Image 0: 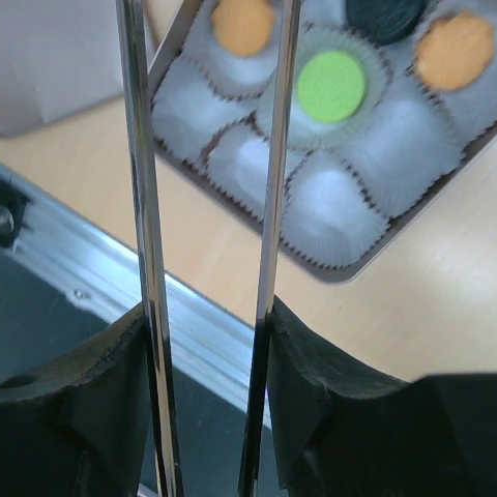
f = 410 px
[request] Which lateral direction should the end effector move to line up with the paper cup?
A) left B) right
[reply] B
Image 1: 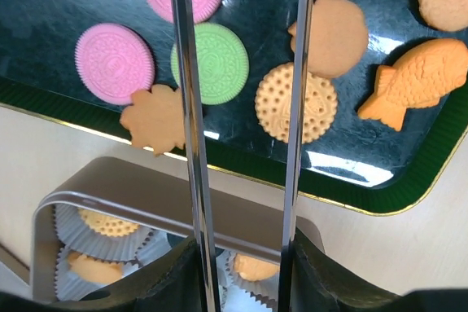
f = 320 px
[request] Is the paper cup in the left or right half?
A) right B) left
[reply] B
